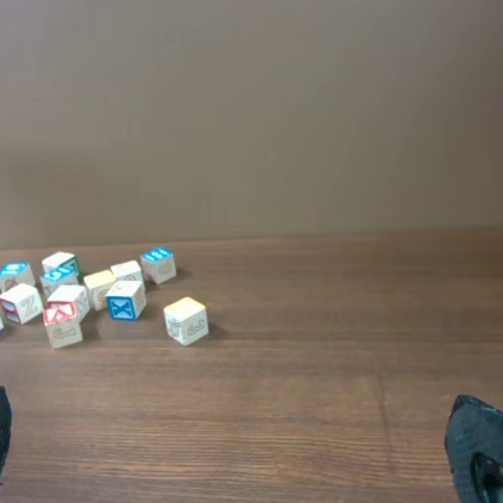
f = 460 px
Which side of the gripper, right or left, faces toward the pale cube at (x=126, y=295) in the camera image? left
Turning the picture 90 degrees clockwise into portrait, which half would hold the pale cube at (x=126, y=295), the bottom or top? top
